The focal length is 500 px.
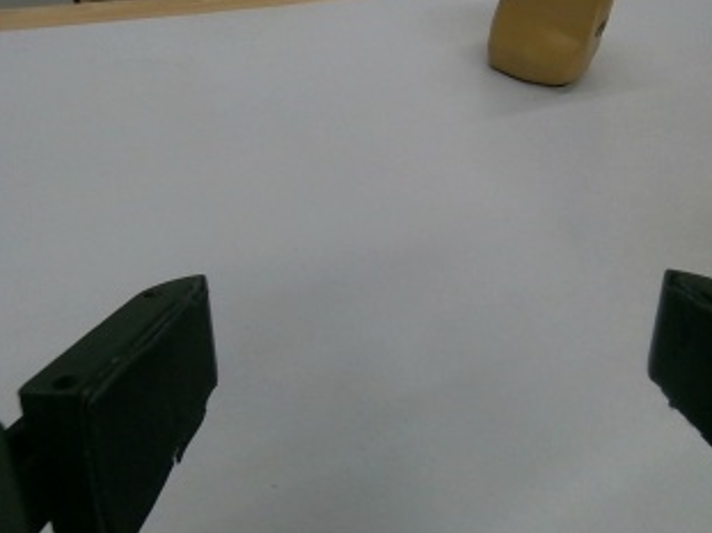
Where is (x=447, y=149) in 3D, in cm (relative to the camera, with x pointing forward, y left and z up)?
(25.7, -4.8, 6.1)

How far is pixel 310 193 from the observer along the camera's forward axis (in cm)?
23.0

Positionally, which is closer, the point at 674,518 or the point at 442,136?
the point at 674,518

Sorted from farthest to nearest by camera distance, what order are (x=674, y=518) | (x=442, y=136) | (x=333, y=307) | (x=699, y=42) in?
(x=699, y=42) > (x=442, y=136) > (x=333, y=307) > (x=674, y=518)

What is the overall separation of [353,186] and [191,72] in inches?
5.63

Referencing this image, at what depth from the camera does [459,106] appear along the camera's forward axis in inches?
11.26

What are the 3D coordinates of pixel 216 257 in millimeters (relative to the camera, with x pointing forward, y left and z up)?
(202, 56, 4)

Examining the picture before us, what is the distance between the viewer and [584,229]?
219mm

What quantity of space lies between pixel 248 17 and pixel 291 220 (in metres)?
0.220

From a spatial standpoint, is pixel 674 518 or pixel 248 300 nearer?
pixel 674 518

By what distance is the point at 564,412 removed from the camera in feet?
0.525

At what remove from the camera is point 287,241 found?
0.687 ft

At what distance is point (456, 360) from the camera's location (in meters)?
0.173

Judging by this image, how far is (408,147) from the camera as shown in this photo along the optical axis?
25.6cm

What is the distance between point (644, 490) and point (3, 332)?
21.5 centimetres

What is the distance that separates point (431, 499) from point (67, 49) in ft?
1.101

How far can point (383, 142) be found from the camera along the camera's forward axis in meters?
0.259
